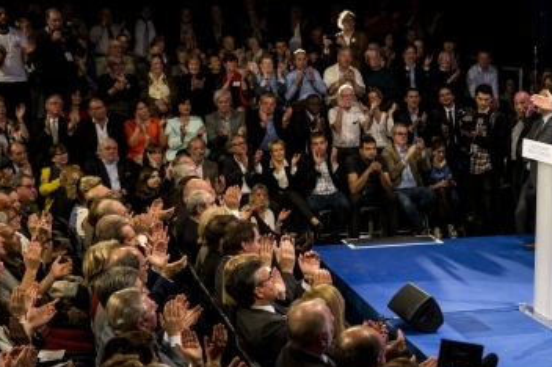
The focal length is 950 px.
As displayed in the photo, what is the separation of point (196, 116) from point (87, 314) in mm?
4929

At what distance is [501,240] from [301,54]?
3.32 meters

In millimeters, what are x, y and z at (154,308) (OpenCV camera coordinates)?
(-523, 538, 4124)

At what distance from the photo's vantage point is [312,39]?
11.9m

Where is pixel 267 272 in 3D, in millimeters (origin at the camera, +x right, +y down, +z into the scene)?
(-41, 424, 4553)

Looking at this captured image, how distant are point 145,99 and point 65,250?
4064mm

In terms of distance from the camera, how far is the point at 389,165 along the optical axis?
980 cm

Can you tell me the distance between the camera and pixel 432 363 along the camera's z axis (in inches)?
146

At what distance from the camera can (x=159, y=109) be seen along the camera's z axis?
10.1 metres

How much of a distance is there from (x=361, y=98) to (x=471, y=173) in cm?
159

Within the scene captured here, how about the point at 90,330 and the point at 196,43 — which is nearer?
the point at 90,330

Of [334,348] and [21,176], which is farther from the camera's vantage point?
[21,176]

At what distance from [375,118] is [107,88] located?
119 inches

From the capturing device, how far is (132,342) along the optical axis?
3.62 meters

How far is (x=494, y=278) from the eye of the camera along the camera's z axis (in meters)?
7.20

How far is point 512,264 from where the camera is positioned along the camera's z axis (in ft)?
25.1

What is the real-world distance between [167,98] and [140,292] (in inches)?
257

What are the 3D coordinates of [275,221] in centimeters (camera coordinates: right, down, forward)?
(-1, 36, 896)

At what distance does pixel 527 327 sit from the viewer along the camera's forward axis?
5.90 metres

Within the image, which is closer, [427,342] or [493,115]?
[427,342]

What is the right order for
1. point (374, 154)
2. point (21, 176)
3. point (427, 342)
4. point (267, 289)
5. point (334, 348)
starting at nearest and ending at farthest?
point (334, 348)
point (267, 289)
point (427, 342)
point (21, 176)
point (374, 154)

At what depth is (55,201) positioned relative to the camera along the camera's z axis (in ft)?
29.8

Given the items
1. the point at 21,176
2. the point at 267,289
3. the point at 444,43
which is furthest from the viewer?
the point at 444,43
